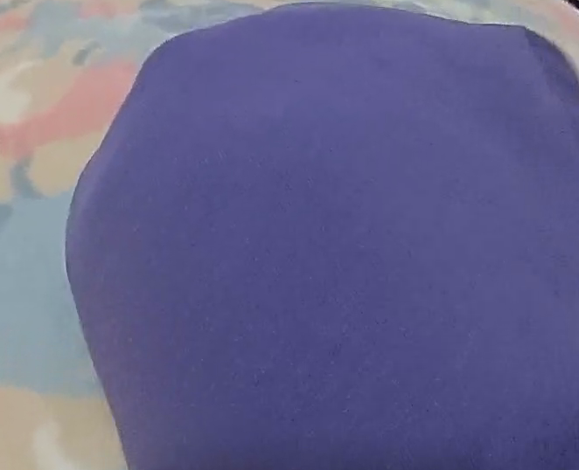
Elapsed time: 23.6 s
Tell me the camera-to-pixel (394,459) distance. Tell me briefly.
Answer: Maybe 89 mm.
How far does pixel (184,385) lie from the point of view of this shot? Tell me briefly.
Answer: Maybe 106 mm.
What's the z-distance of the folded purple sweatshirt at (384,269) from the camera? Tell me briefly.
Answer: Looks like 113 mm.
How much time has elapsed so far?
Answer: 23.6 seconds
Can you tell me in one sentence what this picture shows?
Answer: A piece of plain purple fabric lies on a surface with a patchy pastel pattern.
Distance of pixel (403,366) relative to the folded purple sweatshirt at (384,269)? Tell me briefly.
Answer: The distance is about 22 mm.
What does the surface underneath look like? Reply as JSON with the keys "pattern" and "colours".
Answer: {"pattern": "soft, irregular patches", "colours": ["blue", "pink", "beige", "cream"]}
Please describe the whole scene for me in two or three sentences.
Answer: A smooth purple piece of cloth with rounded edges fills most of the view. Around it, mostly on the left and along the top, is a surface patterned with pale blue, pink and beige patches. No other objects are clearly visible.
